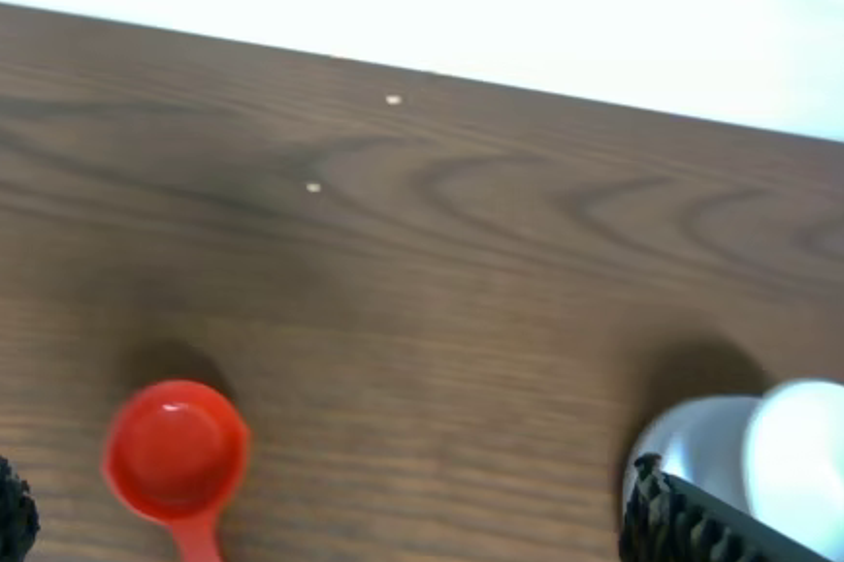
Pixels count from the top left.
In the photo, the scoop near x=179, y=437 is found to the left of the gripper.
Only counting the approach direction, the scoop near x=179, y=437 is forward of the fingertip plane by 179 millimetres.
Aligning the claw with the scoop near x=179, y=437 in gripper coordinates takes 77 millimetres to the left and 135 millimetres down.
